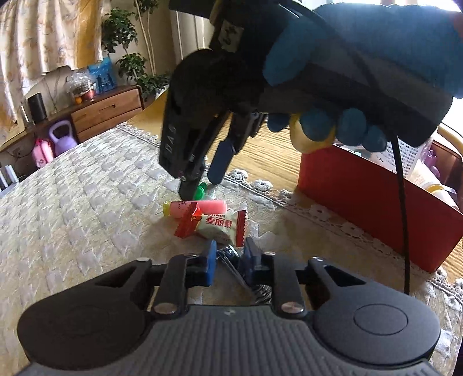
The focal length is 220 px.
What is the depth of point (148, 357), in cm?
3.8
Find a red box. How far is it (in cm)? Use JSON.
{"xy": [359, 189], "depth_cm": 16.2}
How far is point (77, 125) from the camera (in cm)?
110.5
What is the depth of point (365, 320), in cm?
4.7
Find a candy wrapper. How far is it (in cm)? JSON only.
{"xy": [225, 229], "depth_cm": 17.1}
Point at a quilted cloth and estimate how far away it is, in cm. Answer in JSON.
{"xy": [87, 214], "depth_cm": 21.9}
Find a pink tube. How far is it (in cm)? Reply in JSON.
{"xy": [174, 209], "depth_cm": 19.7}
